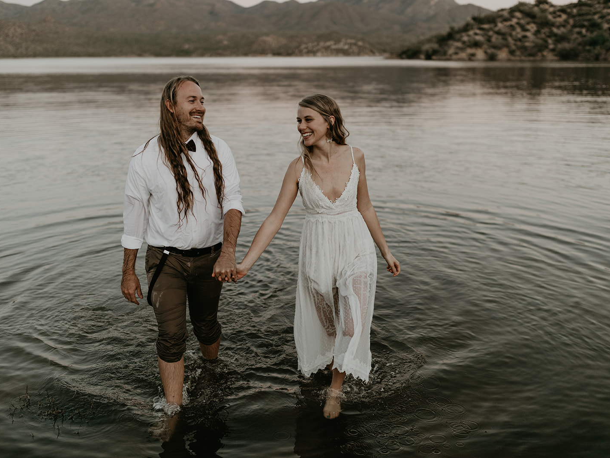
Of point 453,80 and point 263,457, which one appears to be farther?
point 453,80

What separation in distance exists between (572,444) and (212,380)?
3.50 meters

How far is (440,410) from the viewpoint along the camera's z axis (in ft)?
15.8

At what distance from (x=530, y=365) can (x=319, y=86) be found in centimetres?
4032

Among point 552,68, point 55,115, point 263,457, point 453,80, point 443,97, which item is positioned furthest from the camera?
point 552,68

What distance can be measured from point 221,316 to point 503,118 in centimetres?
2157

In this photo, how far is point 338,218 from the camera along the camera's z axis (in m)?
4.48

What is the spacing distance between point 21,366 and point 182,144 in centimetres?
340

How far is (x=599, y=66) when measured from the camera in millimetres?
66431

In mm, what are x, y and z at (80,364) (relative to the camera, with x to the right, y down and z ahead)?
(-2560, 1545, 5497)

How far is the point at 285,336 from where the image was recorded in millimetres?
6238

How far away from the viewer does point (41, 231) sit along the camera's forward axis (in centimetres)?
977

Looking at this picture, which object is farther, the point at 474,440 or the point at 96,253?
the point at 96,253

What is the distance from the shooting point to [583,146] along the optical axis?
17.4 meters

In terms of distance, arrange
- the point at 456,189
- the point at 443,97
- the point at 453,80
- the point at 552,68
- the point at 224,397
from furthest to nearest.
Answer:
the point at 552,68 > the point at 453,80 > the point at 443,97 > the point at 456,189 > the point at 224,397

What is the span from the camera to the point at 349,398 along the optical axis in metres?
5.02

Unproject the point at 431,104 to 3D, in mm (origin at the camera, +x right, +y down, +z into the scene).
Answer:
(7675, -7534, 29836)

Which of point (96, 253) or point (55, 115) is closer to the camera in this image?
point (96, 253)

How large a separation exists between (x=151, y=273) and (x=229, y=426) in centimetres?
164

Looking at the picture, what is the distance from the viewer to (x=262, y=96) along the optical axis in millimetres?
36117

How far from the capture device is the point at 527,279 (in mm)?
7664

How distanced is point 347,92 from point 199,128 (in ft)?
120

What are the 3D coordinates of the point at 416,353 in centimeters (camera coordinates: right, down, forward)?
(131, 147, 581)
